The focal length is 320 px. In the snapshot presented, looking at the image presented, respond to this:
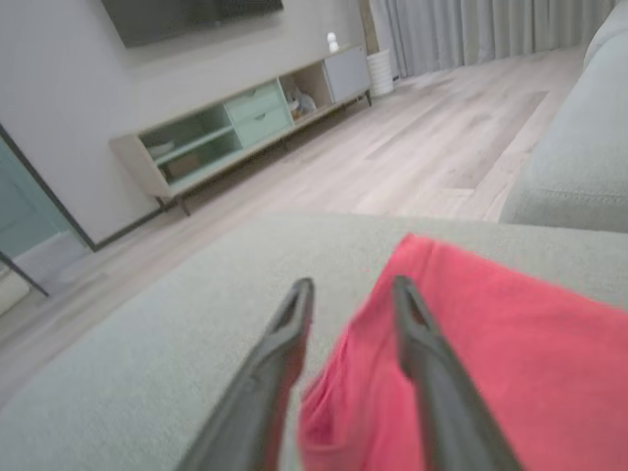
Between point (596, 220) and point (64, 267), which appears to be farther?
point (64, 267)

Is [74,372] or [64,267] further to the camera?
[64,267]

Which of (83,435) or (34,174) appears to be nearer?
(83,435)

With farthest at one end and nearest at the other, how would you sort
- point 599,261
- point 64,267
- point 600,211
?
point 64,267, point 600,211, point 599,261

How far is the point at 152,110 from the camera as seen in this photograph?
81.38 inches

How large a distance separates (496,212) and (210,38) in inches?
85.15

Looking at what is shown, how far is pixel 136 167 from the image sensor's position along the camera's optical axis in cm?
195.2

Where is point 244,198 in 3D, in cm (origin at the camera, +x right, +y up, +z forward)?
(-38.5, 20.6, 189.7)

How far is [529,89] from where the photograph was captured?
6.132 feet

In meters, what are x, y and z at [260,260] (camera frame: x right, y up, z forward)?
(-0.067, -0.031, 0.413)

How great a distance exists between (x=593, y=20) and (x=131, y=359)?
3.642 meters

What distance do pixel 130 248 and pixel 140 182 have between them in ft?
1.397

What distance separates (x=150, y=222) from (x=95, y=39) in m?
0.997

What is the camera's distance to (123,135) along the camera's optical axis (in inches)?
77.69

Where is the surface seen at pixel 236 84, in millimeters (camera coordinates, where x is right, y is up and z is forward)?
(-537, 1056, 2412)

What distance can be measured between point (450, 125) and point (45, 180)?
7.048ft

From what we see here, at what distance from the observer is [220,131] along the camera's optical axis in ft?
6.662

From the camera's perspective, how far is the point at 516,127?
4.741 feet

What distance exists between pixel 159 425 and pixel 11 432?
8.11 inches

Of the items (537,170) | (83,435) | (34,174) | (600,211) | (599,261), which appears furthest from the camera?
(34,174)

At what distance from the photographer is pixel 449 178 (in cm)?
124.7

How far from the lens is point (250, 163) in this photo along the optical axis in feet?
8.357

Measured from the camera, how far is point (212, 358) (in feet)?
0.921
